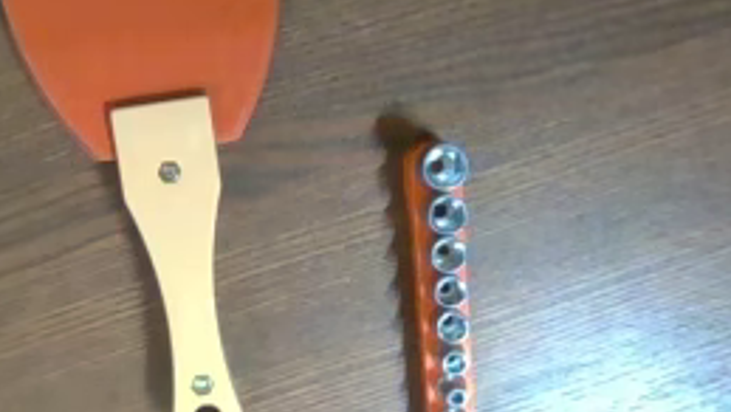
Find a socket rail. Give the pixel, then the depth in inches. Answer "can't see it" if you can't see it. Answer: (438, 314), 13.3 in
